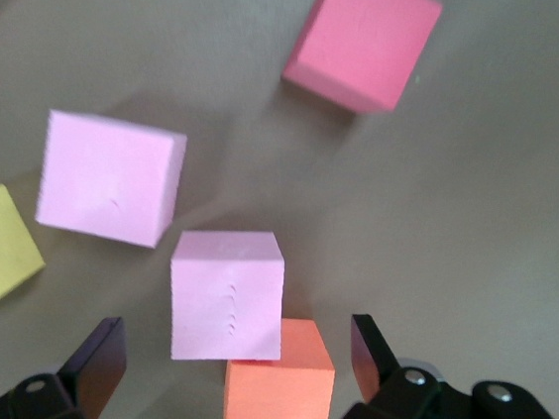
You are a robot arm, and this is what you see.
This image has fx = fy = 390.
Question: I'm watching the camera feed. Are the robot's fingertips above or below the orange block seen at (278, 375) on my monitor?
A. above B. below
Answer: A

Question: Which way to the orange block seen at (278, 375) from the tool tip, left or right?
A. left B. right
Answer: B

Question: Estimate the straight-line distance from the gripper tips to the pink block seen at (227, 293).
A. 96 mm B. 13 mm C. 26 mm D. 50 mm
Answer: D

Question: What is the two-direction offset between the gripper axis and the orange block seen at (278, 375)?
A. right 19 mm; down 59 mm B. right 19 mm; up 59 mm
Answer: A

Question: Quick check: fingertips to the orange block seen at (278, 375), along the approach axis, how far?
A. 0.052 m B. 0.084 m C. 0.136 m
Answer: A

